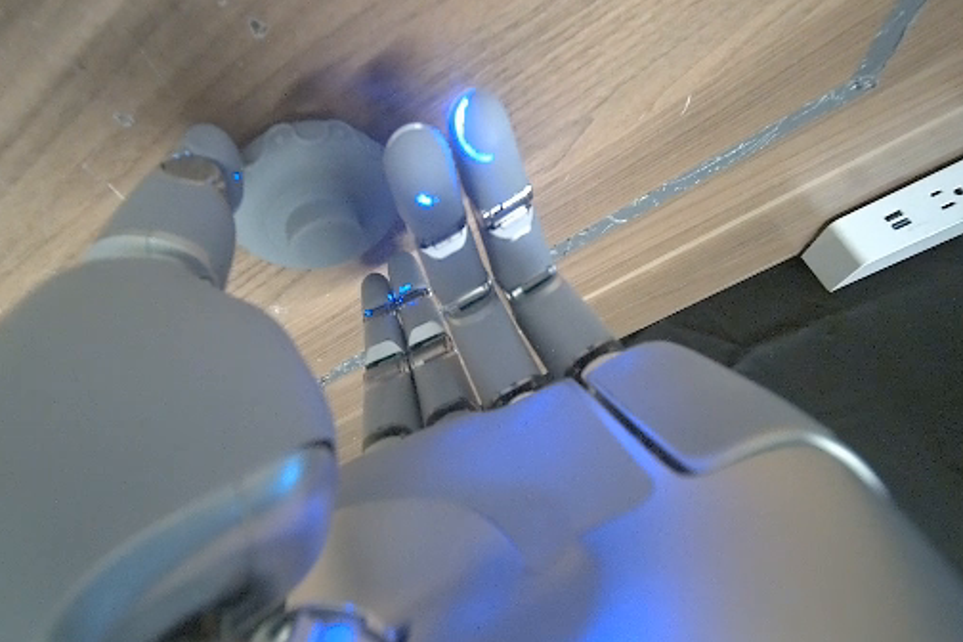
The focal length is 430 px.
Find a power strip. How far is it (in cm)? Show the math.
Location: (900, 232)
Opposite edges: (912, 184), (939, 241)
Size in the image = √((939 - 912)² + (241 - 184)²) = 63 px
Actual size ≈ 5.0 cm
Distance from the camera = focal length · actual size / size in the image = 430 · 5.0 / 63 = 34.1 cm
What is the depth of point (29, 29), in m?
0.096
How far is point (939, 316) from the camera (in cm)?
38.4
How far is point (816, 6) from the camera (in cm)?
16.7
